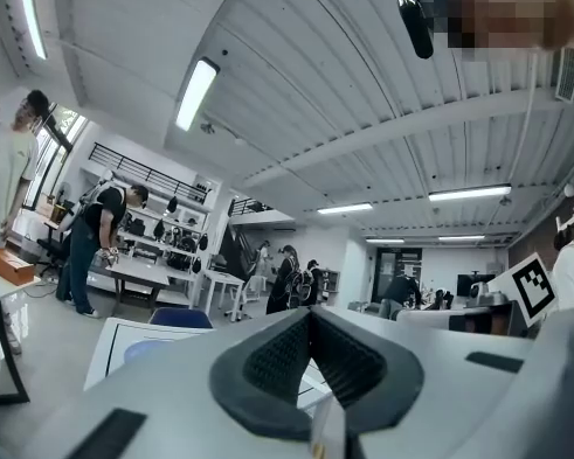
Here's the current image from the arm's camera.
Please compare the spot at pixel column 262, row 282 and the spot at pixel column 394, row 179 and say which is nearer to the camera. The spot at pixel column 394, row 179
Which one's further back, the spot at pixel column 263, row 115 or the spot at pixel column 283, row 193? The spot at pixel column 283, row 193
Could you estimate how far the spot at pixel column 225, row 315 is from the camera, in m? About 2.96 meters
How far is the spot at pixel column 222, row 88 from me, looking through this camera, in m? About 1.62 meters
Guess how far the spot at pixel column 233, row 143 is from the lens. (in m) About 2.64 meters
